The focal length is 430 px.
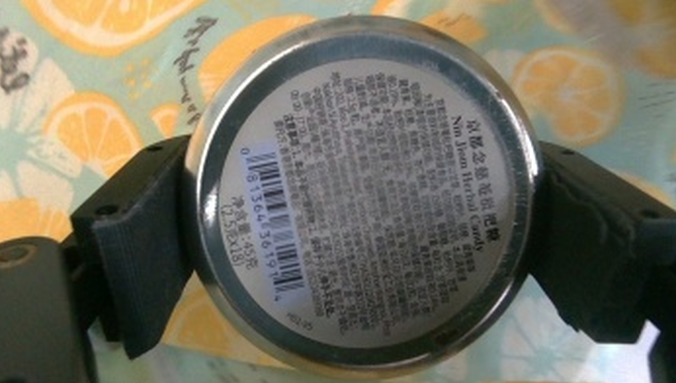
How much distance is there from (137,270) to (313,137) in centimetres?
4.3

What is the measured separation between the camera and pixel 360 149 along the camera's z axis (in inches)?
3.56

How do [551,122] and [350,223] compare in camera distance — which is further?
[551,122]

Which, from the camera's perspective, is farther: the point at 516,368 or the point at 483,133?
the point at 516,368

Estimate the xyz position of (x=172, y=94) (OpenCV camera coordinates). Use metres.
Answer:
(-0.066, -0.039, 0.168)

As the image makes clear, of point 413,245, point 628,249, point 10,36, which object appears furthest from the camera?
point 10,36

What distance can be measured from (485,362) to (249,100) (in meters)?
0.118

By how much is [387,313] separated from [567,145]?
0.420 feet

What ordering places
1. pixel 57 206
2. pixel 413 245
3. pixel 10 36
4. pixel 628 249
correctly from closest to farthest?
pixel 628 249
pixel 413 245
pixel 57 206
pixel 10 36

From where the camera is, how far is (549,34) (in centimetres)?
18.7

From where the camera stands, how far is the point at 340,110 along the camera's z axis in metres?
0.089

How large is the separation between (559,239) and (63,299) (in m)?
0.092

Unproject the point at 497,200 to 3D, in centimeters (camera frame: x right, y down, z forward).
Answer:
(3.4, 0.2, 9.2)

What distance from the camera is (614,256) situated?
74 millimetres

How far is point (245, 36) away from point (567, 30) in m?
0.139

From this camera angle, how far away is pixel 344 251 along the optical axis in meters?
0.091

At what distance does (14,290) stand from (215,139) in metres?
0.043

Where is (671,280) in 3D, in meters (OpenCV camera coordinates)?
(0.055, 0.015, 0.070)

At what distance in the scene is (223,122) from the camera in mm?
87

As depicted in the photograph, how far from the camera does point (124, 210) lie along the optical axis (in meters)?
0.070

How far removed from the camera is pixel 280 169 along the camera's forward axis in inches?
3.53

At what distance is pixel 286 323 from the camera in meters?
0.090
